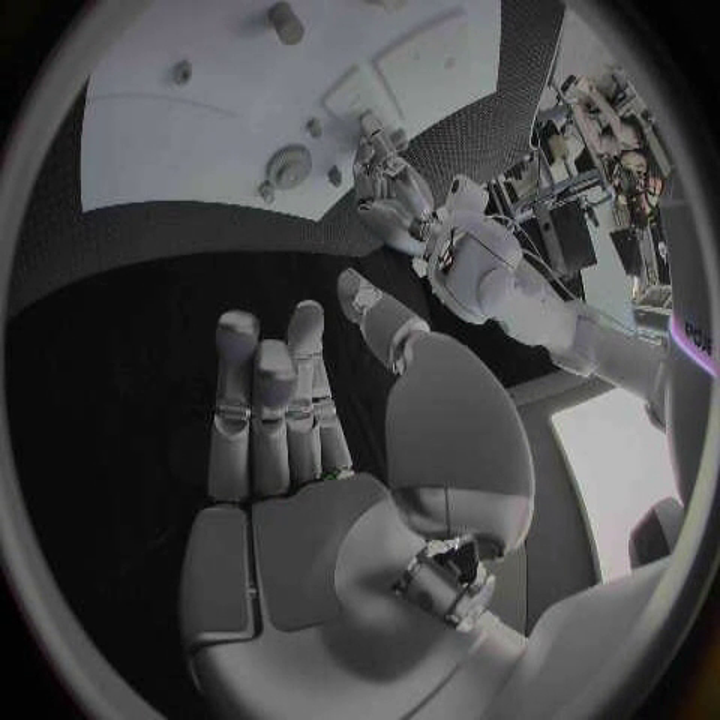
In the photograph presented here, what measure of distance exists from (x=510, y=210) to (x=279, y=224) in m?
1.171

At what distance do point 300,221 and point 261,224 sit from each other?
0.283ft

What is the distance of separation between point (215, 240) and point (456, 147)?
1.590ft

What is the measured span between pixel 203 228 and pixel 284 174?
5.64 inches

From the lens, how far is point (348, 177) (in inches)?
11.65

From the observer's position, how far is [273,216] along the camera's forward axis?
1.009 feet

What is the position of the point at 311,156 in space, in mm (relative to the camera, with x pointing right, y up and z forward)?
(-59, 224, 222)

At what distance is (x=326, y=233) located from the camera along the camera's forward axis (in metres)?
0.464

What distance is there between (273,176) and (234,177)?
51 mm

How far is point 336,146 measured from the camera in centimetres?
22.1

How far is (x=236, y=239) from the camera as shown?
0.304 metres

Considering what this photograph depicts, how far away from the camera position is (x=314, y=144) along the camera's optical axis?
20.3 cm

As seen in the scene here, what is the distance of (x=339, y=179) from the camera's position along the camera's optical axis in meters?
0.264

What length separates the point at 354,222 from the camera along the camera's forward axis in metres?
0.475

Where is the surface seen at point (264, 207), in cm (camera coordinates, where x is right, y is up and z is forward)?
(-14.4, 19.5, 27.1)

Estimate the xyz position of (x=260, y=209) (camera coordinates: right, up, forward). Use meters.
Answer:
(-0.152, 0.195, 0.271)

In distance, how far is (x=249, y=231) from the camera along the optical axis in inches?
12.08
